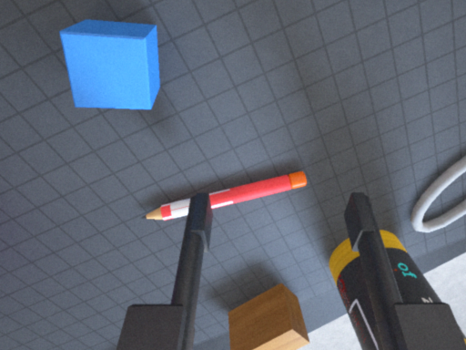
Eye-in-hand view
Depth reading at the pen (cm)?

Seen from the camera, the pen lies at a depth of 16.3 cm.

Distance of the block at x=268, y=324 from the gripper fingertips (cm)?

The distance separating the block at x=268, y=324 from the fingertips is 11.4 cm.

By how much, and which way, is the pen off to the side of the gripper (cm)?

The horizontal offset in the image from the tool tip to the pen is 2.3 cm to the left.

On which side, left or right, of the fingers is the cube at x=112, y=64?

Relative to the gripper, the cube at x=112, y=64 is on the left.

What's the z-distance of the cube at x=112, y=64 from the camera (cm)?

Relative to the camera, the cube at x=112, y=64 sits at a depth of 10.3 cm.

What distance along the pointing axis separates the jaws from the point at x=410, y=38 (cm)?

The forward offset of the point at x=410, y=38 from the gripper's fingertips along the gripper's axis is 5.6 cm.

